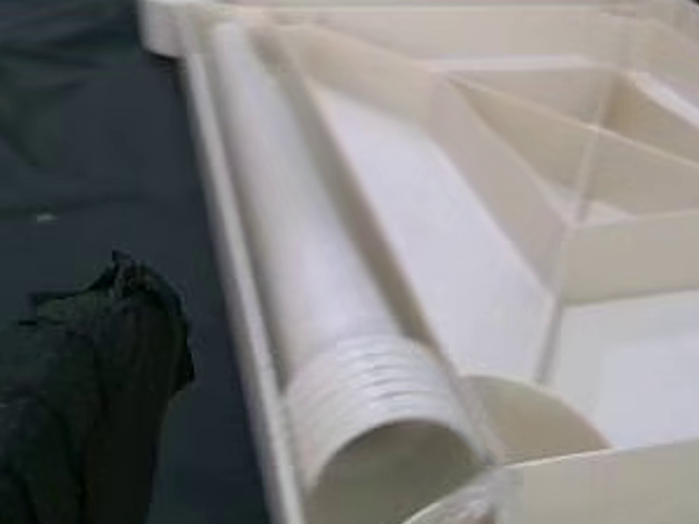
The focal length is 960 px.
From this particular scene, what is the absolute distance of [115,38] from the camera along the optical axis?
0.599 metres

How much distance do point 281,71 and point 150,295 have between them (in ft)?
1.239

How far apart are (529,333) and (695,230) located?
7.7 cm

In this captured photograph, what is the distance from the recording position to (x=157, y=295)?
0.099 meters

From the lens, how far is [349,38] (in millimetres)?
528

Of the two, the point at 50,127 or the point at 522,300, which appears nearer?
the point at 522,300

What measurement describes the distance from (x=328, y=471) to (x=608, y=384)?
12.0cm

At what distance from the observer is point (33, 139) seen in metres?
0.463

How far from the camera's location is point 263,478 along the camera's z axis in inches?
10.23

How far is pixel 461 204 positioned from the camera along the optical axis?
40.3cm

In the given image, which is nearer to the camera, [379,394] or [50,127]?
[379,394]

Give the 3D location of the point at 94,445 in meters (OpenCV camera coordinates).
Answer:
(-0.020, 0.015, 0.079)

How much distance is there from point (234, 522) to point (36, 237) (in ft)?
0.576

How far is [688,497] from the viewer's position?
9.06 inches

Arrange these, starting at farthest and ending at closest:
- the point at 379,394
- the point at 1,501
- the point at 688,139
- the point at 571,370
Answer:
the point at 688,139, the point at 571,370, the point at 379,394, the point at 1,501

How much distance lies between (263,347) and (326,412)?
0.037 meters

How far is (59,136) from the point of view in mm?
464

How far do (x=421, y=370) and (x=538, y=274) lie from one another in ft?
0.419

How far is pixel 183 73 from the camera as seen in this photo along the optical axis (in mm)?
549

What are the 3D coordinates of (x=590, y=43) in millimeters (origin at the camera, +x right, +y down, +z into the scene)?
(149, -134, 572)

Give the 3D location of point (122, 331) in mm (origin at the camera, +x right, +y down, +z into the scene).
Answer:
(-20, 6, 89)

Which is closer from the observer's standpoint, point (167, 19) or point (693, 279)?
point (693, 279)

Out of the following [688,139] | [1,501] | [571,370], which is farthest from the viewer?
[688,139]
